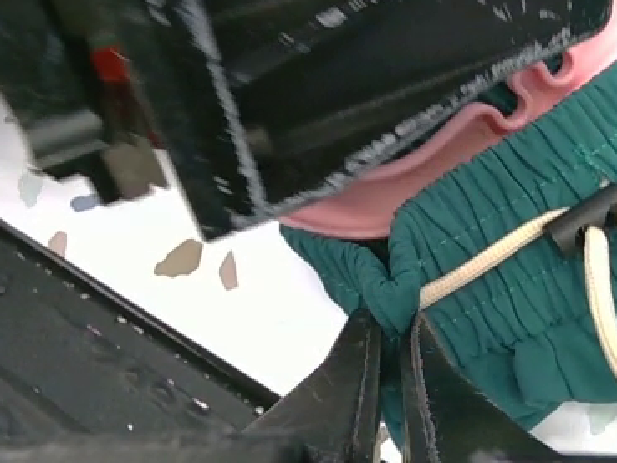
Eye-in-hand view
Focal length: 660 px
At what distance from the camera does point (x=0, y=236) appear?
27 centimetres
Which one is farther, camera-wise: point (x=529, y=179) or point (x=117, y=154)?
point (x=529, y=179)
How far does the camera sit from the black stopper at (x=597, y=209)?
14 centimetres
Depth to point (x=417, y=186), please.
15 centimetres
Does point (x=380, y=194) appear deeper in the image than point (x=387, y=29)? (Y/N)
Y
Compute the depth of point (x=17, y=273) in camera coordinates.
27 centimetres
Tell me the distance between the black stopper at (x=597, y=209) and point (x=117, y=154).
10 centimetres
